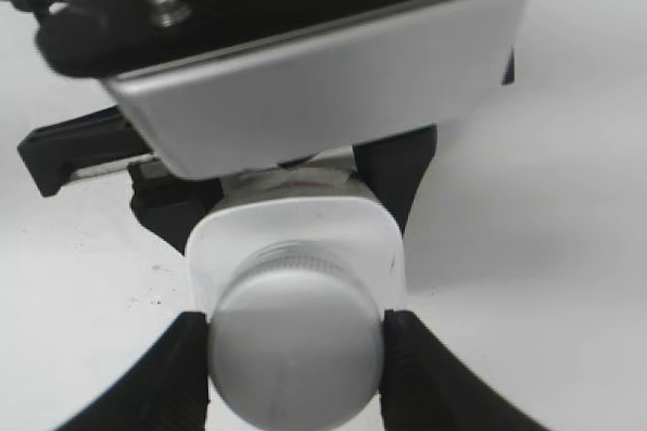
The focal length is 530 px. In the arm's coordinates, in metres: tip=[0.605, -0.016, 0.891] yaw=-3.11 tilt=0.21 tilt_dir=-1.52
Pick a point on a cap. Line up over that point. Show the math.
Cap: pixel (294, 364)
Spot straight below the gripper: (296, 352)
Offset right in the picture ≈ -0.001 m
Offset up in the picture ≈ 0.003 m
Picture right, in the arm's axes = (cos(yaw), sin(yaw)) = (cos(-3.11), sin(-3.11)) = (-1.000, -0.032)
Picture up, in the arm's axes = (-sin(yaw), cos(yaw)) = (0.032, -1.000)
Move = offset right × picture right + offset up × picture up = -0.001 × (-1.000, -0.032) + 0.003 × (0.032, -1.000) = (0.001, -0.003) m
Target = tip + move = (0.605, -0.016) + (0.001, -0.003) = (0.606, -0.019) m
Length of the move = √(0.001² + (-0.003)²) = 0.003 m
Lined up already (within 0.02 m)? 0.003 < 0.02, so yes
